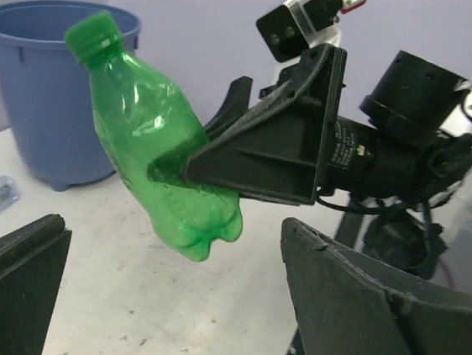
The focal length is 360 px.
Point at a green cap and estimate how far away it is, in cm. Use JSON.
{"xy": [96, 32], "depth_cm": 18.6}
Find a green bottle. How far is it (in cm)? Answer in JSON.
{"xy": [148, 126], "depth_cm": 19.7}
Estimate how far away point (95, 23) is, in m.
0.18
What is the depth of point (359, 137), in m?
0.26
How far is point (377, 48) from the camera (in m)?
0.65
